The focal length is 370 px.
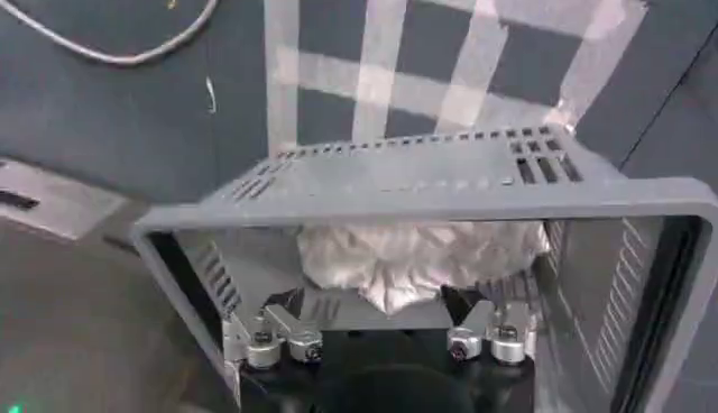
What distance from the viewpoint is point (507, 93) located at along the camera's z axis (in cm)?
33.3

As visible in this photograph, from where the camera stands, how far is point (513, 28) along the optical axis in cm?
30.5

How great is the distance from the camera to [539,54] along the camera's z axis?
1.021 feet

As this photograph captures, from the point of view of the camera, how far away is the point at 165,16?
0.356 m

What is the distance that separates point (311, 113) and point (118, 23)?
21.4cm

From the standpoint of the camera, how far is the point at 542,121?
0.338m

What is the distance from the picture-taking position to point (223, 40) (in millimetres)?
359

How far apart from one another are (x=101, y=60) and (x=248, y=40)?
0.585ft

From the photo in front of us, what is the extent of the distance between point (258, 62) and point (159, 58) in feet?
0.364

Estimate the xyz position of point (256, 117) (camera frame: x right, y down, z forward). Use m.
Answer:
(-0.111, -0.100, 0.395)

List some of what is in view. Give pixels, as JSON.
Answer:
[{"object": "crumpled pale cloth", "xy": [414, 257]}]

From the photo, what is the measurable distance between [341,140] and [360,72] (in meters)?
0.073

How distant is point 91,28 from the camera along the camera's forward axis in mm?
381

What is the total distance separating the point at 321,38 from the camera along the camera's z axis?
339mm

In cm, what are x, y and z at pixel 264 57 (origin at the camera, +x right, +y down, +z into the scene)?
(-9.3, -15.0, 36.0)
